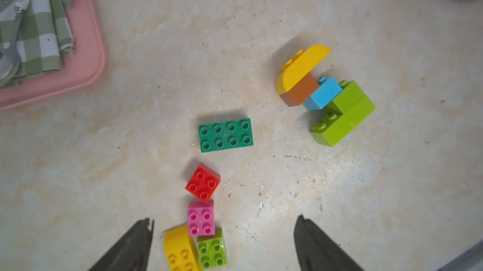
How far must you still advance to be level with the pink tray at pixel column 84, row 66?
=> 0.176 meters
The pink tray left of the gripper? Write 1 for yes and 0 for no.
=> 1
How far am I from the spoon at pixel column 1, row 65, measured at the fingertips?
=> 0.299 meters
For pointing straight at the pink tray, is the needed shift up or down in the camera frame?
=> up
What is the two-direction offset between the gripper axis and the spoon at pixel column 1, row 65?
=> left 0.250 meters; up 0.041 meters
